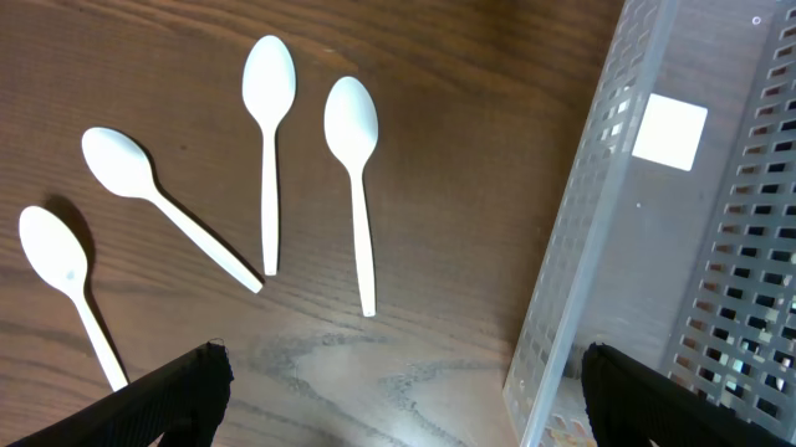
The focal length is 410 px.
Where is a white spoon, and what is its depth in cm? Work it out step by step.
Position in the image: (269, 72)
Endpoints: (269, 36), (269, 275)
Span in the image = 275 - 36 = 239 px
True span: about 16.8 cm
Distance = focal length * true span / span in the image = 410 * 16.8 / 239 = 28.8 cm
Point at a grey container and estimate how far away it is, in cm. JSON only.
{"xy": [664, 284], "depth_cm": 28.5}
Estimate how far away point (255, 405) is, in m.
0.291
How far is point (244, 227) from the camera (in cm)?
28.7
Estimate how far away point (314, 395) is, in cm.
29.1
